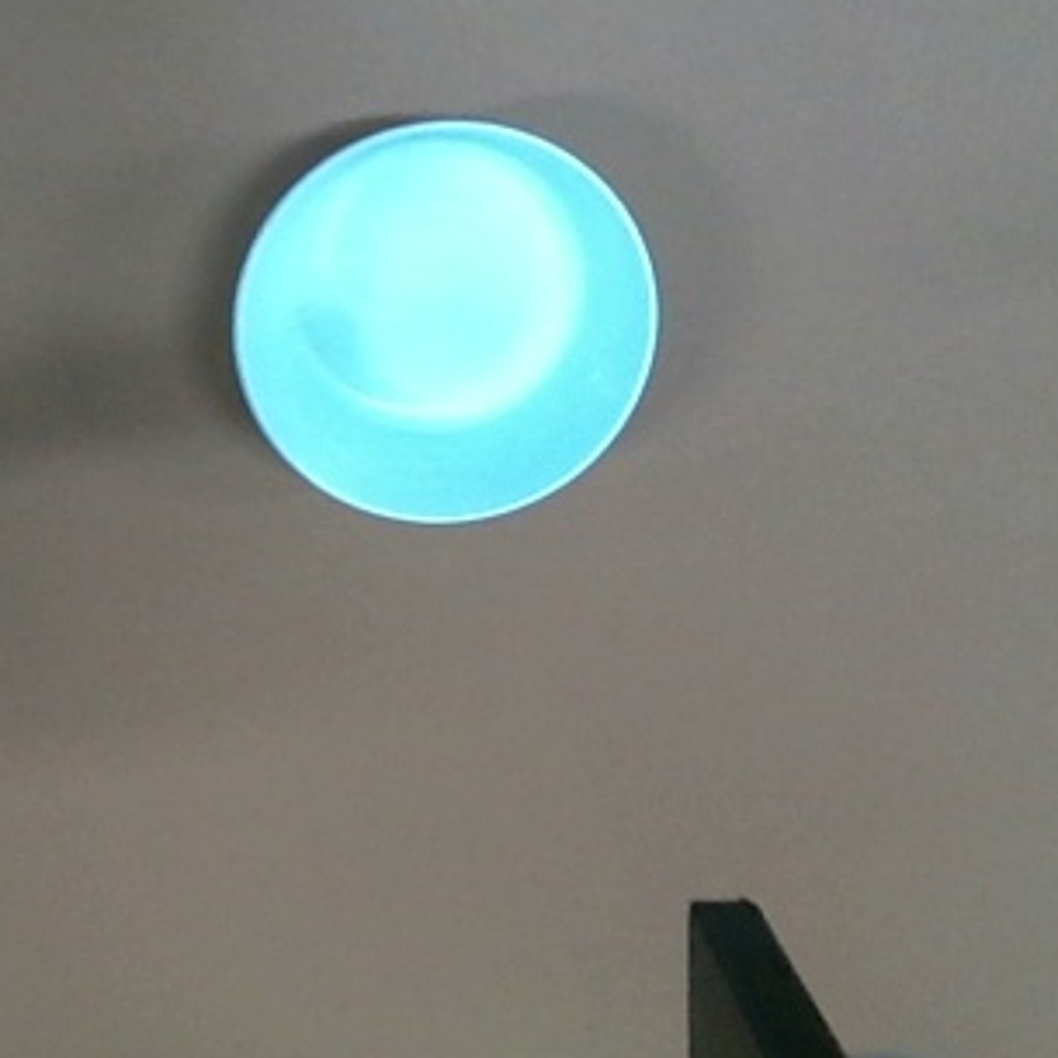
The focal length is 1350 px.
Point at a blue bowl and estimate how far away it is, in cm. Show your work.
Position in the image: (449, 296)
Endpoints: (237, 322), (657, 322)
Size in the image = 657 - 237 = 420 px
Actual size: about 12.3 cm
Depth = focal length * actual size / size in the image = 1350 * 12.3 / 420 = 39.5 cm
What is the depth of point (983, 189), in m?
0.415
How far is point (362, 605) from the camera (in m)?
0.466
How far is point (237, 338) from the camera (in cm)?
39.5
